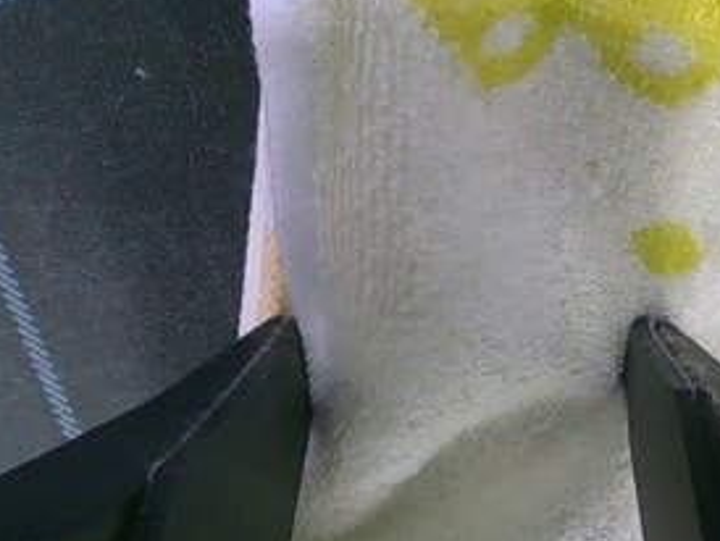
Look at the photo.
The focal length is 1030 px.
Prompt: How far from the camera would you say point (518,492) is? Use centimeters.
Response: 14.1 cm

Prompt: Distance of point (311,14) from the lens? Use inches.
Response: 5.2 in

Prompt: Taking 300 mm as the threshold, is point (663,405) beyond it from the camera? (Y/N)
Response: N

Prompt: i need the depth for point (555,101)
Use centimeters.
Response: 12.9 cm

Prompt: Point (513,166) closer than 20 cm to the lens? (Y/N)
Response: Y

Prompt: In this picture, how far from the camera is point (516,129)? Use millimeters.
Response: 131 mm

